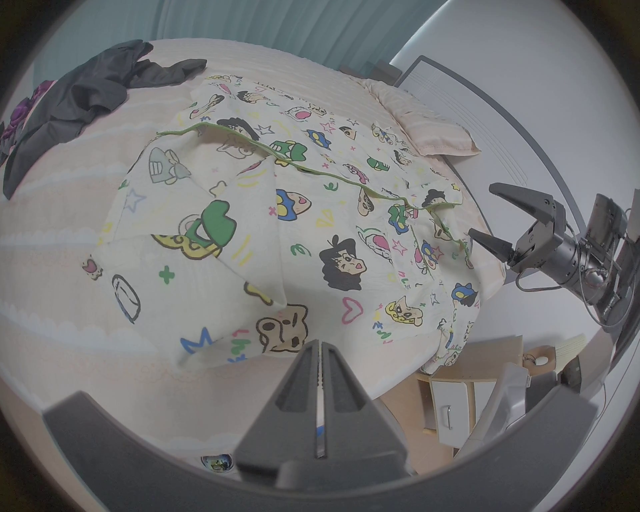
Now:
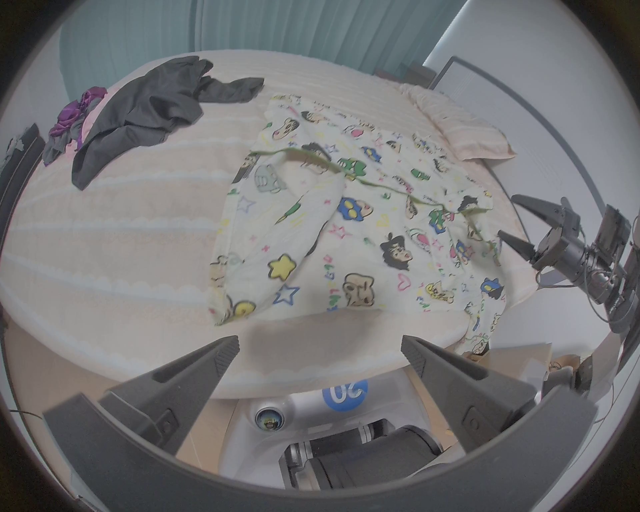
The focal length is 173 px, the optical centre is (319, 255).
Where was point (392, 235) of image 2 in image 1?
[338, 238]
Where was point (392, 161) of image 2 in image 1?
[343, 148]
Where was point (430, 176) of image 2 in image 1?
[390, 167]
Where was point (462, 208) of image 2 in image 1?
[427, 203]
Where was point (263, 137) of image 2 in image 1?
[179, 118]
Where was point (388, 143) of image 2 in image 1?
[341, 129]
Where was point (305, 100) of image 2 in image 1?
[247, 81]
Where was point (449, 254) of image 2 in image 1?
[414, 258]
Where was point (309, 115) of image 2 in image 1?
[247, 95]
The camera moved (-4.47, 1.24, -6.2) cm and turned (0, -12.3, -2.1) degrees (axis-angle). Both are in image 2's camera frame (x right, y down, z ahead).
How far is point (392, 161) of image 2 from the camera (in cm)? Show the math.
Same point in image 1: (343, 148)
Lens distortion: too large to triangulate
Estimated depth: about 30.9 cm
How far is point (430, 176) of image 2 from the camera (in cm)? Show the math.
Same point in image 1: (390, 167)
Lens distortion: too large to triangulate
Estimated depth: about 31.4 cm
